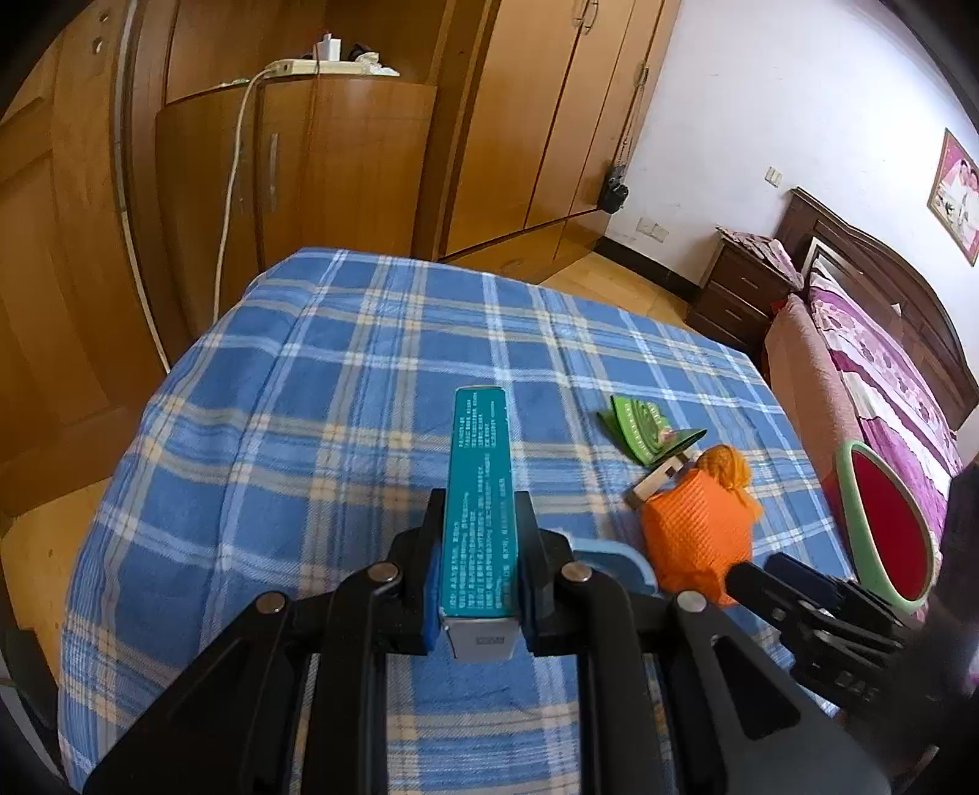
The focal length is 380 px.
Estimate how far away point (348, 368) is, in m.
0.238
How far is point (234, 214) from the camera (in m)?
0.519
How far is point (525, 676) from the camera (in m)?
0.133
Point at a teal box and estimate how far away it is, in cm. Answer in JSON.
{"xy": [477, 594], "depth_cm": 8.1}
